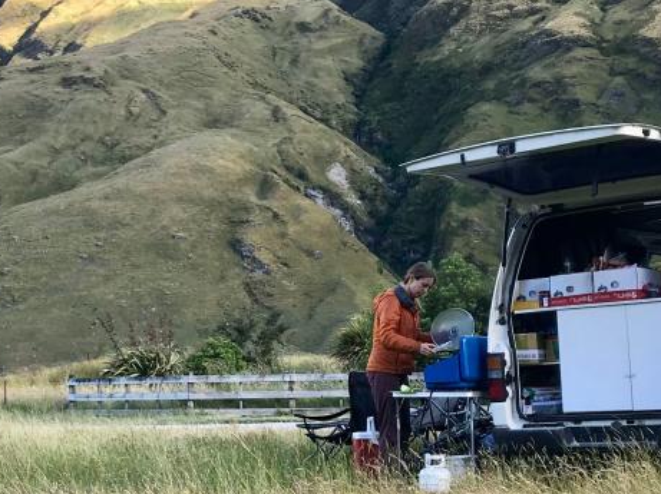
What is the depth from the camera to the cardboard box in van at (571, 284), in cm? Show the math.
Edges: (550, 286), (592, 283)
Actual size parallel to the image plane: about 32.0 cm
Size in the image = sqrt((592 - 550)^2 + (286 - 283)^2) = 42 px
Focal length: about 940 px
Depth = focal length * actual size / size in the image = 940 * 32.0 / 42 = 716.2 cm
